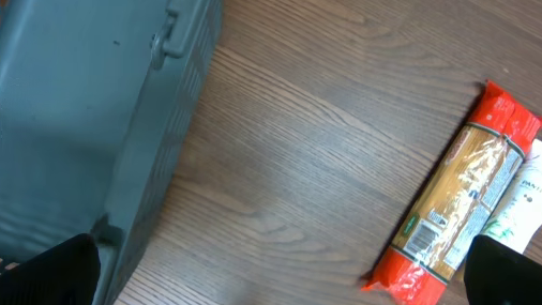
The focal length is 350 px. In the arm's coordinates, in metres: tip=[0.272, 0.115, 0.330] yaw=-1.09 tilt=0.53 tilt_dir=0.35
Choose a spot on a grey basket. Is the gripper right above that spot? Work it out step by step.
Grey basket: pixel (76, 19)
Where the gripper would land: (254, 178)
Error right in the picture ~ -0.217 m
Error up in the picture ~ 0.189 m
Picture right, in the arm's axes = (cos(yaw), sin(yaw)) = (cos(-1.09), sin(-1.09)) = (0.462, -0.887)
Picture up, in the arm's axes = (-sin(yaw), cos(yaw)) = (0.887, 0.462)
Move = error right * picture right + error up * picture up = -0.217 * (0.462, -0.887) + 0.189 * (0.887, 0.462) = (0.067, 0.280) m
Goal = tip + move = (0.272, 0.115) + (0.067, 0.280) = (0.339, 0.395) m
Distance to move = sqrt(0.067**2 + 0.280**2) = 0.288 m
Lined up (within 0.02 m)? 0.288 >= 0.02, so no
